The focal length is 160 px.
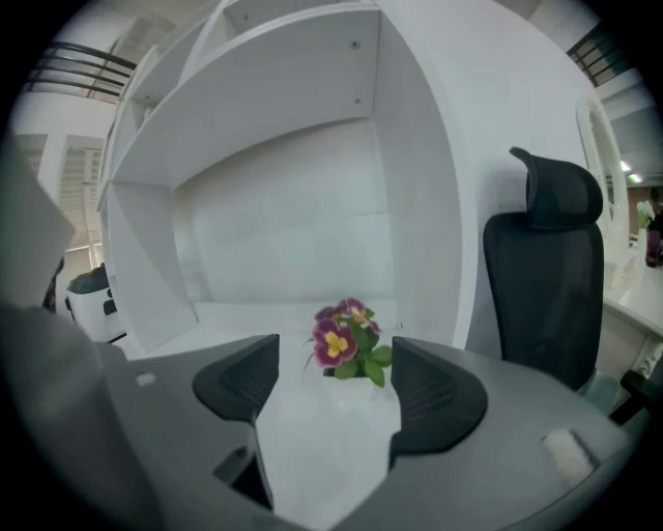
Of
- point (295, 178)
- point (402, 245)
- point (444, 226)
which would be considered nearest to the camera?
point (444, 226)

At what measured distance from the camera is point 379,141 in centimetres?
28.8

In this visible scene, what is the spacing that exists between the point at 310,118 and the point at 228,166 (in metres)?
0.301

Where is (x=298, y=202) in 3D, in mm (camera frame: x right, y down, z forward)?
(-85, -152, 374)

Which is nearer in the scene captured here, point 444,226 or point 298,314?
point 444,226

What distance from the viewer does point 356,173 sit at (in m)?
0.330

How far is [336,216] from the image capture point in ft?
1.189

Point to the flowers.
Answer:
[347,341]

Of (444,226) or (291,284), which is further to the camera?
(291,284)

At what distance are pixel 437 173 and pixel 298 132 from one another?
1.249 ft

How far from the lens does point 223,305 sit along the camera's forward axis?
0.439 metres

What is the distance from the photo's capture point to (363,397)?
32.3 cm

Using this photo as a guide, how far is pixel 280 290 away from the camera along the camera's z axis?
44.1 centimetres

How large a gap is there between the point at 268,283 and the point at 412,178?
0.434 m

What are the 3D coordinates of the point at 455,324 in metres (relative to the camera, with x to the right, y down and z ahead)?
(0.109, 0.054, 0.113)

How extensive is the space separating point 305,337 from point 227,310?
27.5cm

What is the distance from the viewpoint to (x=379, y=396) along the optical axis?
12.28 inches

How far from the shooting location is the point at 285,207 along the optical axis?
15.14 inches
